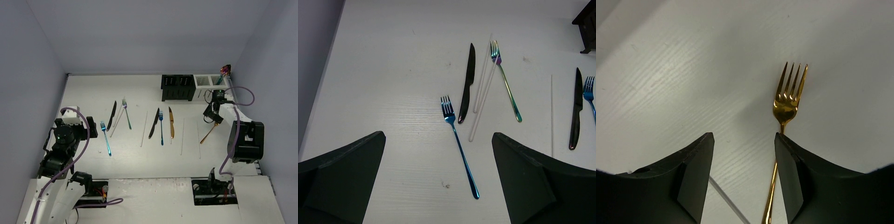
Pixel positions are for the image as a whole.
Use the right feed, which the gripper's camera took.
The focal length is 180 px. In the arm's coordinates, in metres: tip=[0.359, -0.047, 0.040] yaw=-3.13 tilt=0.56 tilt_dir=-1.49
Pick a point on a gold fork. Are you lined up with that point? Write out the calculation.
Gold fork: pixel (789, 100)
Spot straight below the gripper: (745, 120)
Gap right in the picture ≈ 0.042 m
Gap up in the picture ≈ 0.021 m
Picture right, in the arm's axes = (cos(yaw), sin(yaw)) = (cos(-3.13), sin(-3.13)) = (-1.000, -0.012)
Picture up, in the arm's axes = (-sin(yaw), cos(yaw)) = (0.012, -1.000)
Move = gap right × picture right + gap up × picture up = 0.042 × (-1.000, -0.012) + 0.021 × (0.012, -1.000) = (-0.042, -0.022) m
New position = tip + move = (0.359, -0.047) + (-0.042, -0.022) = (0.317, -0.069) m
Length of the move = √((-0.042)² + (-0.022)²) = 0.047 m
Lined up (within 0.02 m)? 0.047 ≥ 0.02, so no
